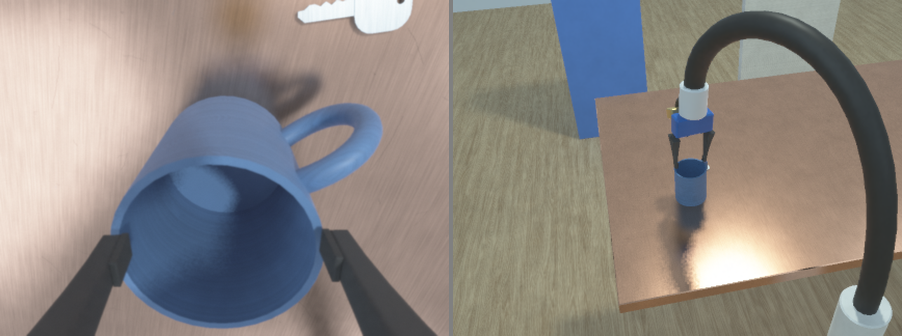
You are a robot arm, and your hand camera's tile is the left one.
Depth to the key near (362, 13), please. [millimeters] around 154 mm
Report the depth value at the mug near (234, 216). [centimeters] around 19.8 cm
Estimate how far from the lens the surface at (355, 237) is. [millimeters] around 212 mm
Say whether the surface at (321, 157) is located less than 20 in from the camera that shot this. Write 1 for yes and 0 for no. 1
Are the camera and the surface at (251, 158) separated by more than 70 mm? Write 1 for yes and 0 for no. 1
